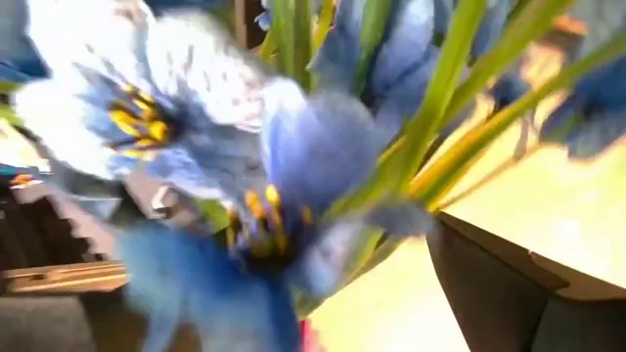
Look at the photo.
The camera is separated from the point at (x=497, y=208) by 0.355 metres.
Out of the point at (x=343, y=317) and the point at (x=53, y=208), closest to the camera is the point at (x=343, y=317).
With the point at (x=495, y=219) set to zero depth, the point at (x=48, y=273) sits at -0.155 metres.
